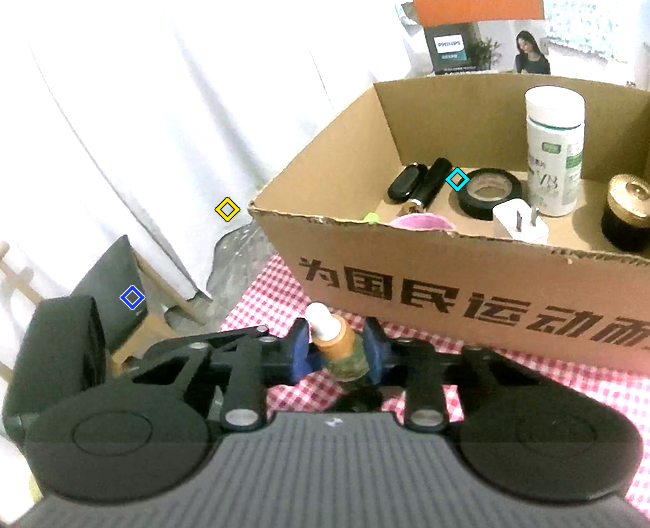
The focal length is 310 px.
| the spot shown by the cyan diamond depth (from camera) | 30.8 cm. |
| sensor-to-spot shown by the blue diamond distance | 55.6 cm. |
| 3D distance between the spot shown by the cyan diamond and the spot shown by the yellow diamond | 103.3 cm. |
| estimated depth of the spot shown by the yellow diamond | 119.0 cm. |
